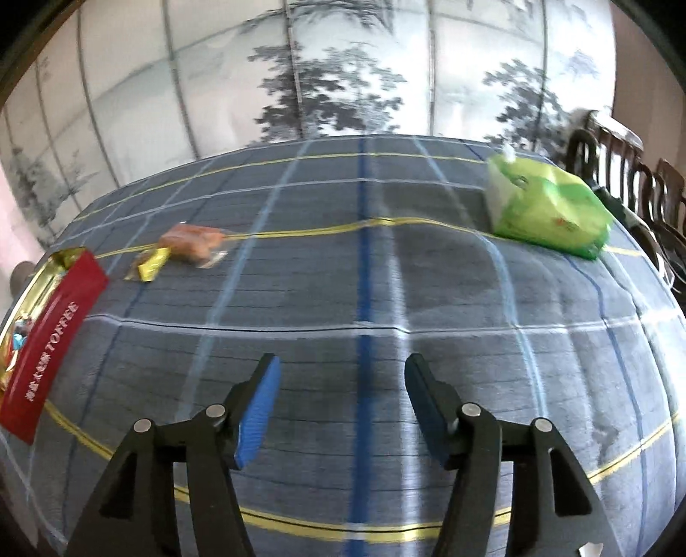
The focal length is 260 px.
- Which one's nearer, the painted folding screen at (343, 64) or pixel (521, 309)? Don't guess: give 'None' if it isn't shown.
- pixel (521, 309)
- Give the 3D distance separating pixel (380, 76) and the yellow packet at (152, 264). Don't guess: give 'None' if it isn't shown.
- I'd say 941 mm.
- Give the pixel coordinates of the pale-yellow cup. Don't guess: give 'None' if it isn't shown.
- None
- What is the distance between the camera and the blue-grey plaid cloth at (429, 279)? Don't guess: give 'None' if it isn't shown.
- Around 179 mm.
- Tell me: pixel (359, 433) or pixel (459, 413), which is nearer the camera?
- It looks like pixel (459, 413) is nearer.
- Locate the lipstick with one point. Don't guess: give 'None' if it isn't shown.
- None
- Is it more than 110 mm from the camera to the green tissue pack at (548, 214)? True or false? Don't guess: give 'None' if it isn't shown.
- True.
